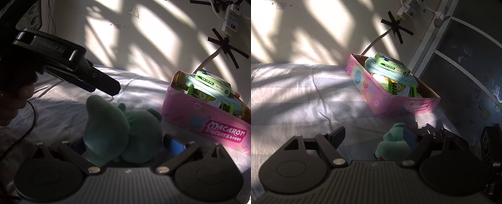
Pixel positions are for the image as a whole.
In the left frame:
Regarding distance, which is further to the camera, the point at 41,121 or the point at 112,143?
the point at 41,121

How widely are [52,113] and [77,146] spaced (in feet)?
0.55

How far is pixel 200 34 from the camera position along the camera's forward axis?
34.5 cm

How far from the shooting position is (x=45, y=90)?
0.911 ft

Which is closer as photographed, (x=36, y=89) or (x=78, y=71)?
(x=78, y=71)

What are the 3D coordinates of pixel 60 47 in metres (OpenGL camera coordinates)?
(-0.054, 0.048, -0.071)

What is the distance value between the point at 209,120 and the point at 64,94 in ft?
1.13

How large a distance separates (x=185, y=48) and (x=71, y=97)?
1.538 feet

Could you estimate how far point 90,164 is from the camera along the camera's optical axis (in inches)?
2.37

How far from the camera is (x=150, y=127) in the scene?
12.5 cm

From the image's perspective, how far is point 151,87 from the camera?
39.8 centimetres

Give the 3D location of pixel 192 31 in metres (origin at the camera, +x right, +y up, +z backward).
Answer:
(0.269, 0.320, -0.355)

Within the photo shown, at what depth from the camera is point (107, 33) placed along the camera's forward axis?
499mm

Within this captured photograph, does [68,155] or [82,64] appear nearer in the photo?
[68,155]

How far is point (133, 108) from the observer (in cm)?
26.3

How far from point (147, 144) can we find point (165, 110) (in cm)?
12.2

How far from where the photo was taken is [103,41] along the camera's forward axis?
52.8 centimetres

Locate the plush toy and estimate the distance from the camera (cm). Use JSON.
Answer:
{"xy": [122, 133], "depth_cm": 11.9}
